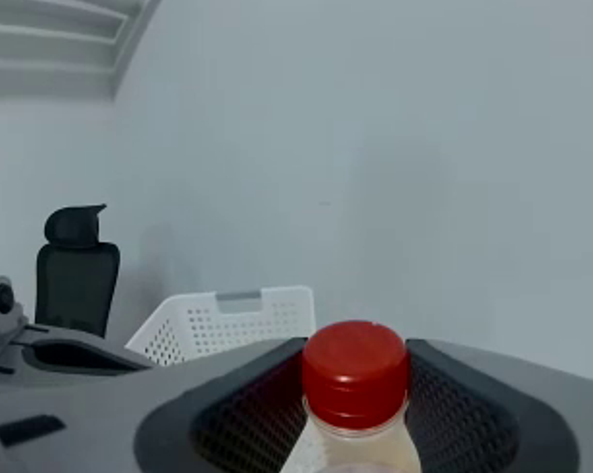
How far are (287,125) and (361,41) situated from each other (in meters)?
0.35

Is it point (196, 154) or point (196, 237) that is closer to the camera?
point (196, 154)

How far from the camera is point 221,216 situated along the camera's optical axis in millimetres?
1173

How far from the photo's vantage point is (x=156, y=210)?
1.41 m

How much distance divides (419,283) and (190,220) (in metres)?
0.96

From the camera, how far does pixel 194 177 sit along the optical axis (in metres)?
1.20

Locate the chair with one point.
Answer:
(76, 266)

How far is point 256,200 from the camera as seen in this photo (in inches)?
41.71

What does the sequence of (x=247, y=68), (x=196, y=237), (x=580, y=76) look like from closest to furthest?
(x=580, y=76), (x=247, y=68), (x=196, y=237)

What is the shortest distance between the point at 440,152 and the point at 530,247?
0.36 m

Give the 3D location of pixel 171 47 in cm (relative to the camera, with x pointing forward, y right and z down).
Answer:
(109.4, -56.8, -77.4)

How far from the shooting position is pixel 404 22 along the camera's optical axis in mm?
629

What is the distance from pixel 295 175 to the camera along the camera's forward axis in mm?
946

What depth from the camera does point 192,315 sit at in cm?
53.2

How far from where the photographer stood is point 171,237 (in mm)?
1394

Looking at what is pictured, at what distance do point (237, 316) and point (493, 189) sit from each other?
0.68 metres

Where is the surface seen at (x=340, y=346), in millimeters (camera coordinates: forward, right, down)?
(100, 14, 38)

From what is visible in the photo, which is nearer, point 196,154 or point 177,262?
point 196,154
